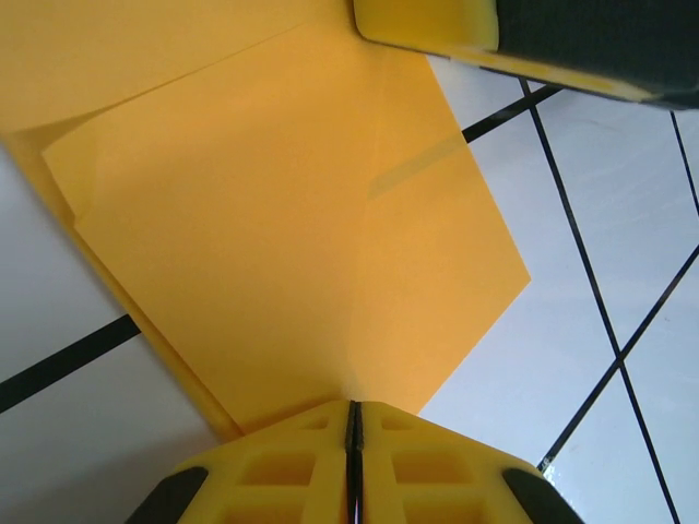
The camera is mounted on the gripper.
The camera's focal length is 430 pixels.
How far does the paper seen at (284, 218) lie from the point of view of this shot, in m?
The camera is 0.090 m from the paper seen at (284, 218).
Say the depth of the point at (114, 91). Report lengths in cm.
Maybe 7.3 cm.
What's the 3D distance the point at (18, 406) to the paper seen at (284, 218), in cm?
Close to 5.4 cm.
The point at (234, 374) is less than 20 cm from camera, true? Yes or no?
yes
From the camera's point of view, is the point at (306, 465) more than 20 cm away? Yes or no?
no
